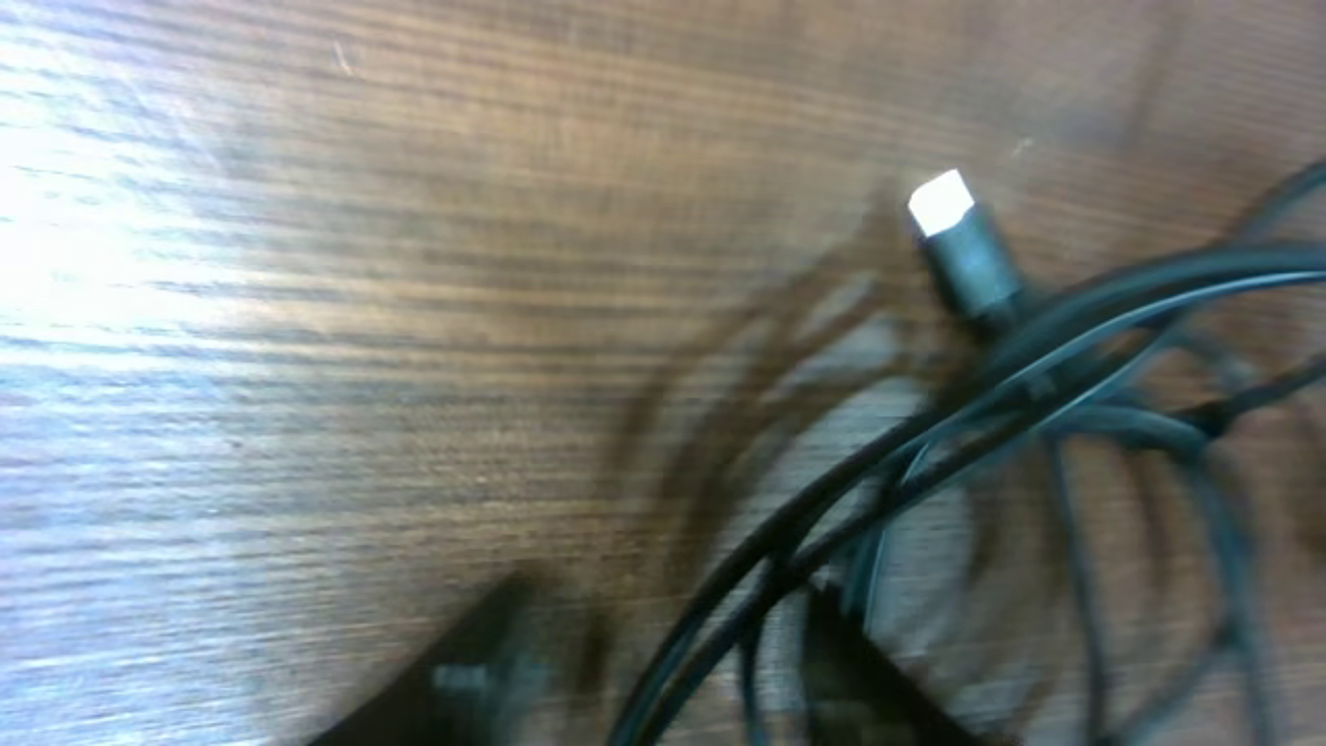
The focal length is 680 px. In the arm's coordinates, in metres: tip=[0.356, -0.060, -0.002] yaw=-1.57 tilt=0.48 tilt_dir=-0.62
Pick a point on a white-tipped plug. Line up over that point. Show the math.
White-tipped plug: pixel (943, 206)
Where the gripper would land: (633, 577)
Gap right in the image ≈ 0.057 m
Gap up in the image ≈ 0.063 m
Image right, in the arm's axes = (cos(yaw), sin(yaw)) = (cos(-1.57), sin(-1.57)) = (0.001, -1.000)
Image up, in the arm's axes = (-sin(yaw), cos(yaw)) = (1.000, 0.001)
Move = gap right × image right + gap up × image up = 0.057 × (0.001, -1.000) + 0.063 × (1.000, 0.001) = (0.063, -0.057) m
Target = tip + move = (0.356, -0.060) + (0.063, -0.057) = (0.419, -0.117) m
Length of the move = √(0.063² + (-0.057)²) = 0.085 m
Lined up already (within 0.02 m)? 0.085 ≥ 0.02, so no
